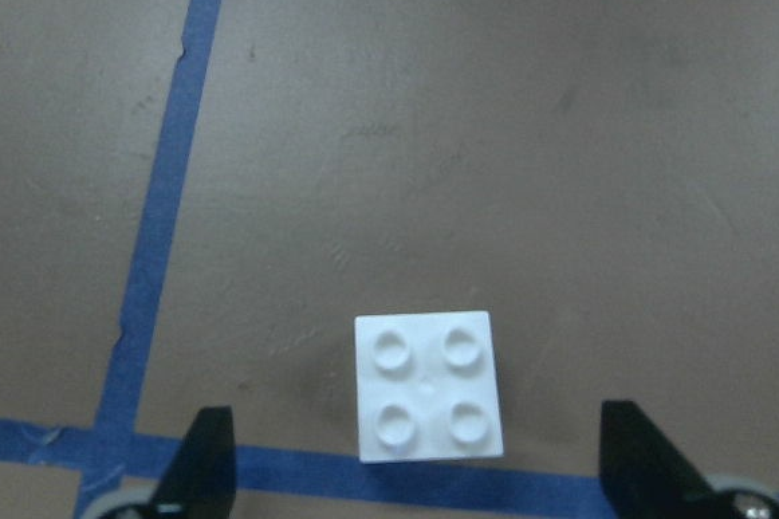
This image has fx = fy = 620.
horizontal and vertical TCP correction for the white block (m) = right: 0.002, up: 0.021
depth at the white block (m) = 0.142
